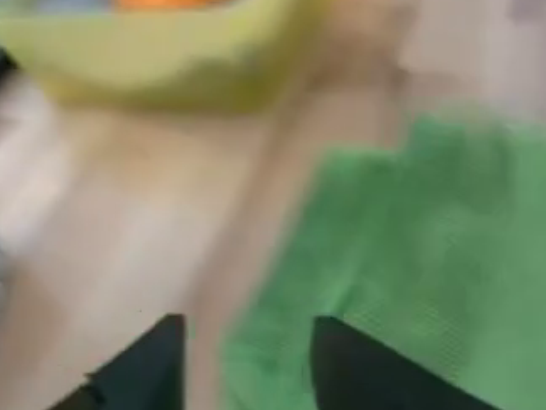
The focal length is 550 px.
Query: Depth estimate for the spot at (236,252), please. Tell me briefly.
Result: 23.8 cm.
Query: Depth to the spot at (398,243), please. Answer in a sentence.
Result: It's about 20.9 cm away.
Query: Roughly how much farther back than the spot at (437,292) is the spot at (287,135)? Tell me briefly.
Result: Roughly 8.7 cm.
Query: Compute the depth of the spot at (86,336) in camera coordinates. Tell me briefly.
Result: 22.2 cm, roughly.
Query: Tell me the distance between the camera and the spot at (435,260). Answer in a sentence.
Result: The spot at (435,260) sits about 20.3 cm away.
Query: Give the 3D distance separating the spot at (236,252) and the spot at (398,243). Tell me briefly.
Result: ~6.9 cm
